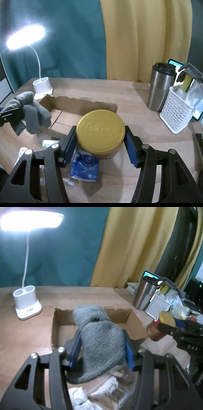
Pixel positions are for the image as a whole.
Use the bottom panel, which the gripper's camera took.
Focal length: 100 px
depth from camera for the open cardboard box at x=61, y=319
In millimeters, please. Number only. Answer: 262
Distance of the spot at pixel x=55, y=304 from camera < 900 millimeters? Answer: Yes
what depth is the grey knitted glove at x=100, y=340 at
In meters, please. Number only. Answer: 0.088
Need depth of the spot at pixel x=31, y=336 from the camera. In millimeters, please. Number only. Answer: 216
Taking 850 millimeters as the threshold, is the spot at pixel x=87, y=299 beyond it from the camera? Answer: No
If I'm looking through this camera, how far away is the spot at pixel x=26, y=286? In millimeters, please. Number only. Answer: 381
